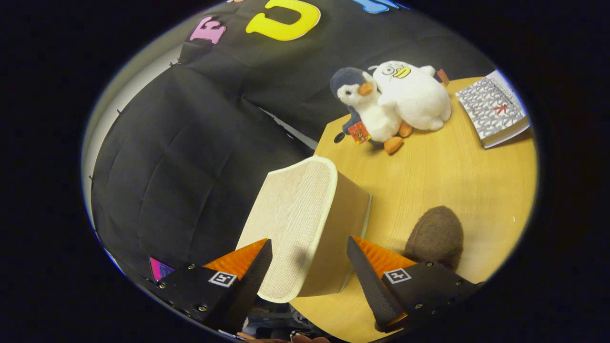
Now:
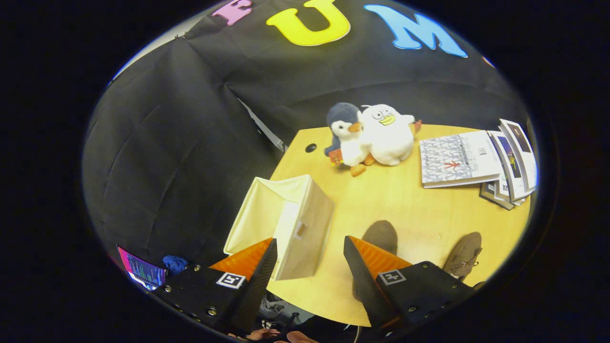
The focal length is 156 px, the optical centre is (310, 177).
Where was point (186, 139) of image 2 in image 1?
[215, 154]
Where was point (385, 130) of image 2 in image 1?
[404, 84]
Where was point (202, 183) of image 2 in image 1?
[239, 194]
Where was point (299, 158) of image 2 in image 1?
[328, 150]
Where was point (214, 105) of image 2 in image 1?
[236, 118]
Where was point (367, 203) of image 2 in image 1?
[415, 186]
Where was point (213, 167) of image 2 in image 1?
[249, 178]
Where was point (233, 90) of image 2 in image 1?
[251, 101]
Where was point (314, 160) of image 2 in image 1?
[343, 149]
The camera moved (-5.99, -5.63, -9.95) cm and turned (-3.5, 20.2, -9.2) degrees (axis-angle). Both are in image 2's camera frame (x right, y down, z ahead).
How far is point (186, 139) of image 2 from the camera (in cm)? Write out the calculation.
In image 1: (215, 154)
Lens distortion: too large to triangulate
Depth by eye ~ 60.4 cm
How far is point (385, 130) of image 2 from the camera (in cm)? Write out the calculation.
In image 1: (404, 84)
Lens distortion: too large to triangulate
Depth by eye ~ 34.7 cm
